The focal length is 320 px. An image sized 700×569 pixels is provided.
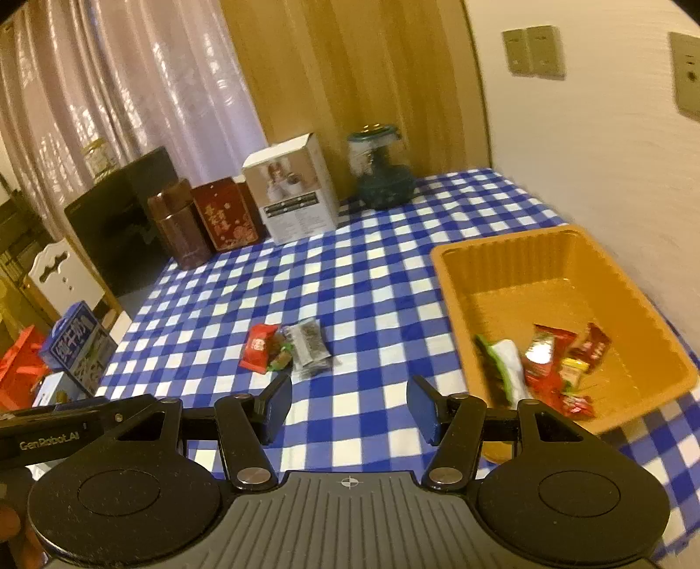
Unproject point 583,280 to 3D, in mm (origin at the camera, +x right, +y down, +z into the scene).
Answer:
(299, -28, 339)

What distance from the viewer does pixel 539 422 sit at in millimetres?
76

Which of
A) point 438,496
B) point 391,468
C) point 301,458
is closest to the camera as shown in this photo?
point 438,496

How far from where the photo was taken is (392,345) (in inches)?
15.03

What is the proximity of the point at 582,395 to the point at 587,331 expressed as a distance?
0.252 feet

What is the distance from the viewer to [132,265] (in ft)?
2.96

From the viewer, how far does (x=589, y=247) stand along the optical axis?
32.2cm

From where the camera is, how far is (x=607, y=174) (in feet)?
1.08

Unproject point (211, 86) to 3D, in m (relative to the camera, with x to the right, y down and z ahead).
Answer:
(-0.652, -1.032, 1.210)

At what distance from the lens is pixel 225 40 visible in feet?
3.51

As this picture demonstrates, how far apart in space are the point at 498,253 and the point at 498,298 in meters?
0.06

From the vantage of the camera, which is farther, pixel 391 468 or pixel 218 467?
pixel 218 467

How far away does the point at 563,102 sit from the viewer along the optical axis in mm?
359

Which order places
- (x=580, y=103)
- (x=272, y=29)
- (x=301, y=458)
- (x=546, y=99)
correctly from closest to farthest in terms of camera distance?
(x=301, y=458) < (x=580, y=103) < (x=546, y=99) < (x=272, y=29)

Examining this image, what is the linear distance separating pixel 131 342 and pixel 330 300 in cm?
40.5

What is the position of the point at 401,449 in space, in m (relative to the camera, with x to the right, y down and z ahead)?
(0.049, 0.135, 0.278)

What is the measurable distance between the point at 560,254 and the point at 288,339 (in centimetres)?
37.7

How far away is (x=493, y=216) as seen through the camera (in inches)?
21.42

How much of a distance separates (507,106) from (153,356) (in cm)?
83.5

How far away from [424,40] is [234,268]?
652 millimetres

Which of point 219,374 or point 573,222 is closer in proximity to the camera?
point 219,374

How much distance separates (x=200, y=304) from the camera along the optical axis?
573 mm

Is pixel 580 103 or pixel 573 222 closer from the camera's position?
pixel 580 103
